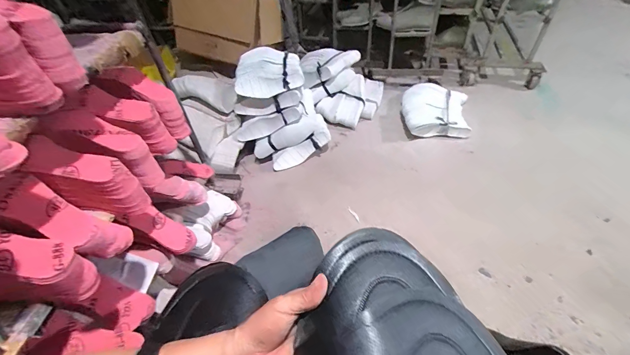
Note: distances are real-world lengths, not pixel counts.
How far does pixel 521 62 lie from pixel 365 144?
3.603ft

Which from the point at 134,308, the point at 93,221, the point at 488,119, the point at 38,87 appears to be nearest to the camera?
the point at 38,87

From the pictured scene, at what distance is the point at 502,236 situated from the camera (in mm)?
1008

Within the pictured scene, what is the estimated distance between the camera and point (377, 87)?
153.7 cm

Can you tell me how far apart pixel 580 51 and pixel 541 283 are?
4.474 feet

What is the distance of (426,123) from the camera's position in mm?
1376

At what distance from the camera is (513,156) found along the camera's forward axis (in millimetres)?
1382

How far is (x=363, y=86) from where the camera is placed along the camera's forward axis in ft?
4.830

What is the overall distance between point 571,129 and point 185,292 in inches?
77.77

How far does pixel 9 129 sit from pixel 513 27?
79.51 inches

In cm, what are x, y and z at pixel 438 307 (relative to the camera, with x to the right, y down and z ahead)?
(12.3, 12.9, 28.8)

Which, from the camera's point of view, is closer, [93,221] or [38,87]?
[38,87]

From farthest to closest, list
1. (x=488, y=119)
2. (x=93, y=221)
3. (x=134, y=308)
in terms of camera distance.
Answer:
(x=488, y=119), (x=134, y=308), (x=93, y=221)

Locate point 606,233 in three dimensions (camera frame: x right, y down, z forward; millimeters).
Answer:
(964, 184, 960)

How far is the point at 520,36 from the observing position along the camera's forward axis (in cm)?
157.5

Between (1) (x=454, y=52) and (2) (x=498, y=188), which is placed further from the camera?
(1) (x=454, y=52)

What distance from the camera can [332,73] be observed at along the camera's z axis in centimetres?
138.2

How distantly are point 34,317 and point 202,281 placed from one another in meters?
0.291

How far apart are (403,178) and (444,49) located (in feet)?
3.382

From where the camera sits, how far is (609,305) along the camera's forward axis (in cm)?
81.3

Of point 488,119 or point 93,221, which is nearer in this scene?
point 93,221

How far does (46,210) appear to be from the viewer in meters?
0.482

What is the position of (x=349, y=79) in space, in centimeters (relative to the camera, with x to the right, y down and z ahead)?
(17.0, -48.6, 143.4)
